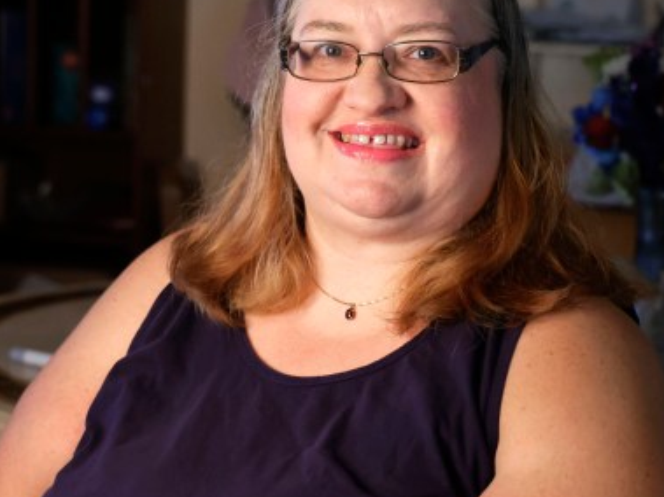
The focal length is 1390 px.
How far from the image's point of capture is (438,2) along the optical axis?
121 centimetres

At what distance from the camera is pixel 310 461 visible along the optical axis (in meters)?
1.13

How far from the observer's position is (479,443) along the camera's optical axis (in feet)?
3.62

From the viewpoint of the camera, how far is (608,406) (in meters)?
1.04

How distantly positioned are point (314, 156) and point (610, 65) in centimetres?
89

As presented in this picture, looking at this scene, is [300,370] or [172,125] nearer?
[300,370]

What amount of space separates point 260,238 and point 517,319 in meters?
0.33

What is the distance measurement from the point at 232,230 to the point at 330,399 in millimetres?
306

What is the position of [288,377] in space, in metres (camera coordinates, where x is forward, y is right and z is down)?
(1.22, -0.04, 0.11)

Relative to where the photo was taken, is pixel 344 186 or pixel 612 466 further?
pixel 344 186

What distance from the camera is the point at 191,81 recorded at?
403cm

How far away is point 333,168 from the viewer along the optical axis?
1.24 m

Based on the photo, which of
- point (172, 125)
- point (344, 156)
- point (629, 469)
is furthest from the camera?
point (172, 125)

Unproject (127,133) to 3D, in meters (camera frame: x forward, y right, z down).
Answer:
(3.65, -0.54, -0.30)

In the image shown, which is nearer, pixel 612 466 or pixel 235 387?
pixel 612 466

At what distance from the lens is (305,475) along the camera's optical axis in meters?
1.12

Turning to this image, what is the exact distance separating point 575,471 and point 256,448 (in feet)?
0.93

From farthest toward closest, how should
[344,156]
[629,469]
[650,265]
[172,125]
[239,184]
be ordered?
[172,125] → [650,265] → [239,184] → [344,156] → [629,469]

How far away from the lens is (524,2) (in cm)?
387

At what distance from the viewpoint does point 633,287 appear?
1209mm

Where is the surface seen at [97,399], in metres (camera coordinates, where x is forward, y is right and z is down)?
(1.30, -0.22, 0.14)

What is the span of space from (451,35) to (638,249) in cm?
87

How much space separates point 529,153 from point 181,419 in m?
0.40
